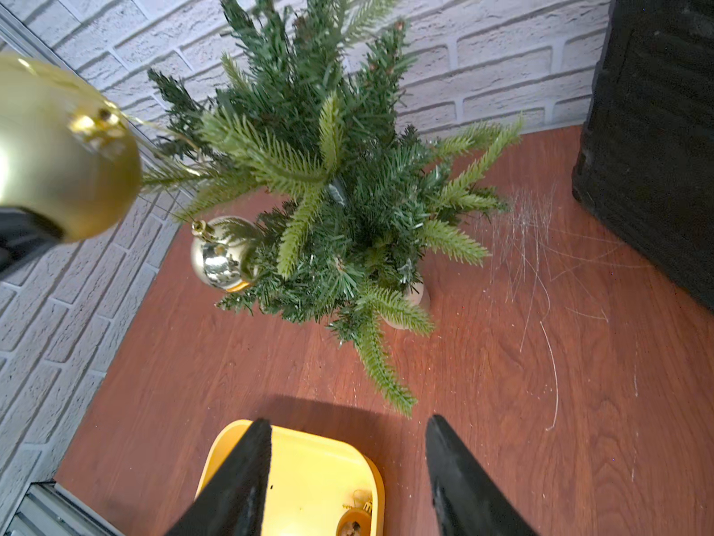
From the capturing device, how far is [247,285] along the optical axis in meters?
0.233

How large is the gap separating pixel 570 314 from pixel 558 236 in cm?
10.2

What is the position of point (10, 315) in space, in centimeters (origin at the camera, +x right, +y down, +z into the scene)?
(-66.6, 8.5, 56.1)

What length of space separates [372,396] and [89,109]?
0.405 m

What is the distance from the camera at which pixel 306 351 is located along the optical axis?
49.3 centimetres

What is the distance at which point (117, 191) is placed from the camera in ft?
0.355

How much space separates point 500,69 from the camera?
46.3 cm

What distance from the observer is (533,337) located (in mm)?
374

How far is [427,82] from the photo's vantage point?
1.659ft

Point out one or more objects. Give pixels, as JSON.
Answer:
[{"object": "mirror-like pale gold ornament", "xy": [218, 260]}]

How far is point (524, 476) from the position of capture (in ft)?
1.067

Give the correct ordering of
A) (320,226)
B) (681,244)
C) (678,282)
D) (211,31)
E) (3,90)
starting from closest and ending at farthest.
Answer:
(3,90), (320,226), (681,244), (678,282), (211,31)

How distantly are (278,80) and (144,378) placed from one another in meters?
0.665

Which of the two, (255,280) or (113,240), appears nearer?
(255,280)

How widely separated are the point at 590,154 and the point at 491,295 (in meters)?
0.186

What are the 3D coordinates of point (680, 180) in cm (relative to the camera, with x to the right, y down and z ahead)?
(27.3, -6.9, 26.0)

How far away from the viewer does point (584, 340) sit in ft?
1.156

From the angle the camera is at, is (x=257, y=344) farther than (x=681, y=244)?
Yes
